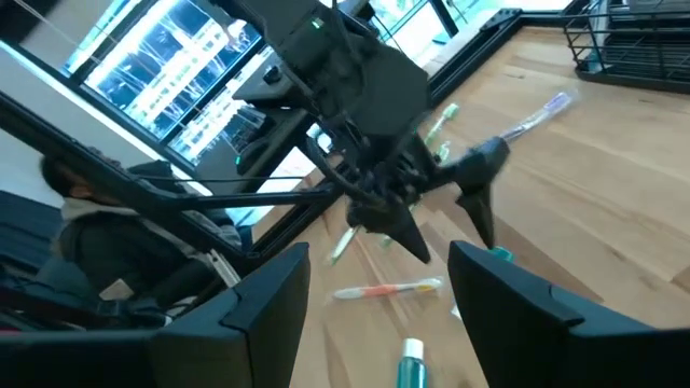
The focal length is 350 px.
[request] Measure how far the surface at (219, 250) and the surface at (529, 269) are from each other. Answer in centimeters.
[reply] About 55.2 centimeters.
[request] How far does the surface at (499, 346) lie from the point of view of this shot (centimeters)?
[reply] About 7.8 centimeters.
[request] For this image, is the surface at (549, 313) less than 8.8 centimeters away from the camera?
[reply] Yes.
